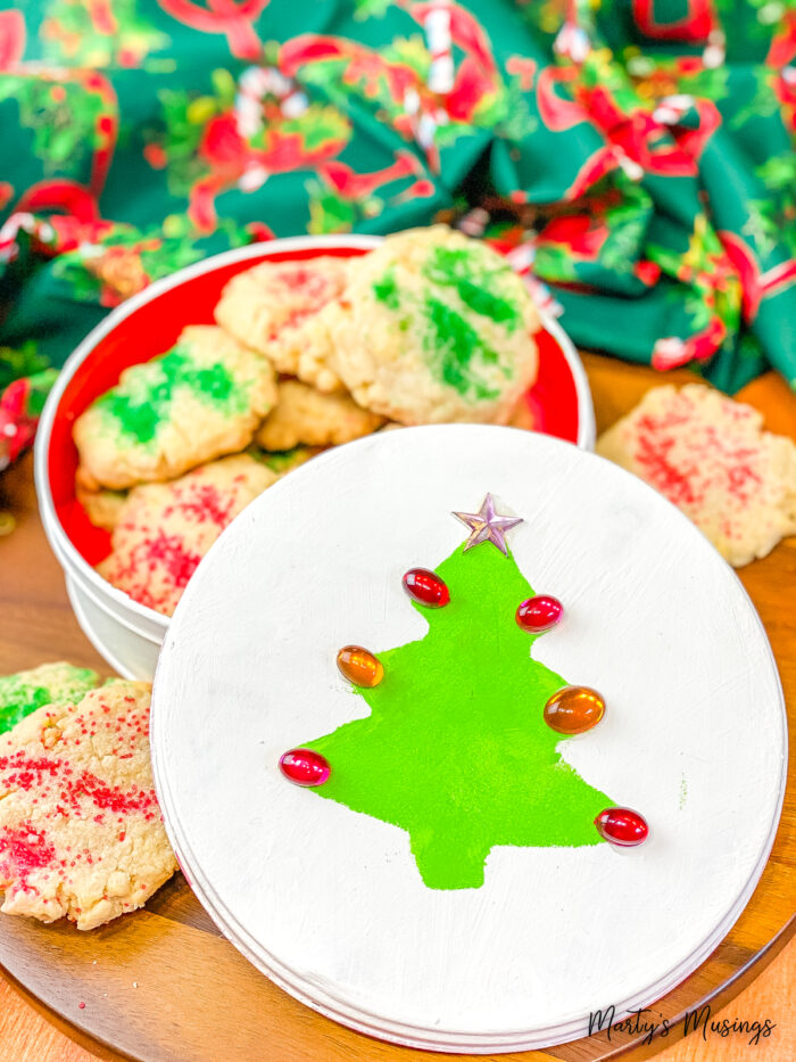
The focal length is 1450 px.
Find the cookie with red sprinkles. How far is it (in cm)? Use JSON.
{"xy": [179, 527], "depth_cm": 48.4}
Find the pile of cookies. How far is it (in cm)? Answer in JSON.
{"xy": [296, 389], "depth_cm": 51.5}
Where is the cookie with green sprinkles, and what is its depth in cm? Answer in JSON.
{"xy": [434, 330], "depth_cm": 48.2}
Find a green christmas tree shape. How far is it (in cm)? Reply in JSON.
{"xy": [464, 734], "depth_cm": 40.9}
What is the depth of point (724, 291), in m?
0.580
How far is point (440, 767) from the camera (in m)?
0.405
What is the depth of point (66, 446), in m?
0.514
